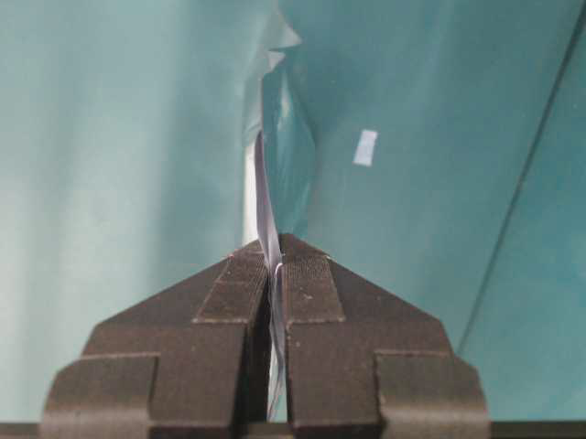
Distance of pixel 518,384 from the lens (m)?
approximately 0.38 meters
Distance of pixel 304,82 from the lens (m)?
approximately 0.29 meters
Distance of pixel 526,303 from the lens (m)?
approximately 0.36 meters
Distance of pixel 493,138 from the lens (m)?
approximately 0.31 meters
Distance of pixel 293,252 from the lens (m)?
approximately 0.13 meters
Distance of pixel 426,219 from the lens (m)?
approximately 0.33 meters
